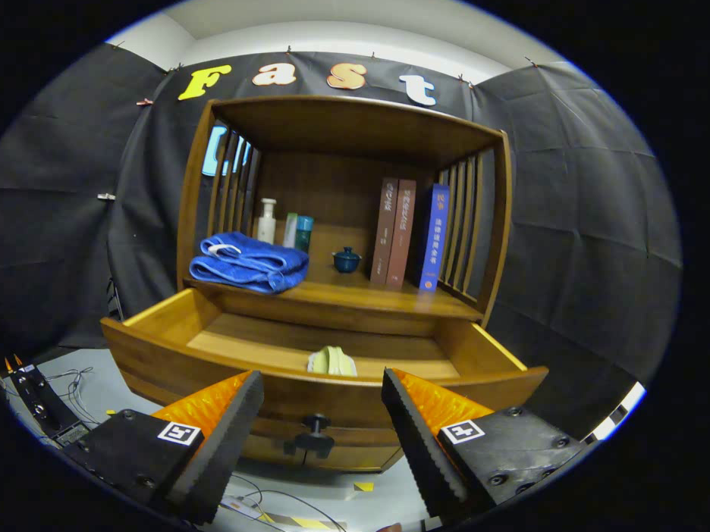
**Camera distance of point <354, 316> in inches? A rough figure will do.**
Around 19 in.

**the depth at point <373, 353> in inches? A rough figure will do.**
Around 16 in.

**10 in — is the pulled-out brown wooden drawer at <227, 367> closer than that to the camera? Reply YES or NO.**
YES.

